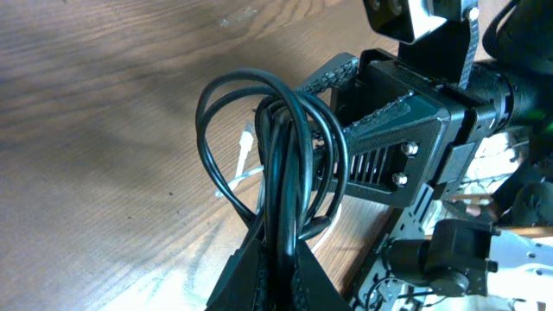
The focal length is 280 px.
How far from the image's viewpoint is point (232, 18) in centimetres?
44.0

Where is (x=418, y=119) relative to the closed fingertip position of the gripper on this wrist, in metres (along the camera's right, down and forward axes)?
(0.067, -0.051, 0.038)

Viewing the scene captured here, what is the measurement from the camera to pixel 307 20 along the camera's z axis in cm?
53.7

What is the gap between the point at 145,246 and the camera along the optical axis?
29.5 centimetres

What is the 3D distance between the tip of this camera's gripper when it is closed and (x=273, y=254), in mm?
13

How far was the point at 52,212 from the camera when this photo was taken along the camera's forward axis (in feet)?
0.85

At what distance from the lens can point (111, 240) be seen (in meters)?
0.28

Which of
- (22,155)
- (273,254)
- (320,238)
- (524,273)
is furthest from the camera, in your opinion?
(320,238)

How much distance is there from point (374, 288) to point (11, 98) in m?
0.49

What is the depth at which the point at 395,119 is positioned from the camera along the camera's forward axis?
0.14m

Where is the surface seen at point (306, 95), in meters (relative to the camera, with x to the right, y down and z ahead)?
(0.011, -0.023, 0.107)

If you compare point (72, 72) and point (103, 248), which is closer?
point (103, 248)

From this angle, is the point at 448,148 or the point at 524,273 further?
the point at 524,273

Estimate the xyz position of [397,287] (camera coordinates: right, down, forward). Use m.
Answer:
(0.182, 0.203, 0.429)

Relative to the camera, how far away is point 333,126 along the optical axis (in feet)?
0.37

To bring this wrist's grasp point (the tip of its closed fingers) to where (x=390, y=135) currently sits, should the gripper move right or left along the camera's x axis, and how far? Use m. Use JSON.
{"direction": "right", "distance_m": 0.055}

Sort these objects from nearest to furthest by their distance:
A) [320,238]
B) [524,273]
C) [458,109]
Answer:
[458,109]
[524,273]
[320,238]

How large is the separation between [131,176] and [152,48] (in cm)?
16.7

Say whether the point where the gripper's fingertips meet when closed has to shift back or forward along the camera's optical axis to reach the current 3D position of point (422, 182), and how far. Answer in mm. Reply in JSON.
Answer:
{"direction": "forward", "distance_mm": 56}

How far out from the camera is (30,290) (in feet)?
0.79

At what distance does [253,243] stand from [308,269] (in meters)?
0.02

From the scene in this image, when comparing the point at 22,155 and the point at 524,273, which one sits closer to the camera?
the point at 22,155

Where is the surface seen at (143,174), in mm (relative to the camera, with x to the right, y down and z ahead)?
(-150, 22, 311)

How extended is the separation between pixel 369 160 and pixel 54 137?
300 millimetres

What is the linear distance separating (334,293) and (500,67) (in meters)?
0.20

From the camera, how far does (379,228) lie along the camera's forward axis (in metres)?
0.49

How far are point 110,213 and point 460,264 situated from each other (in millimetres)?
395
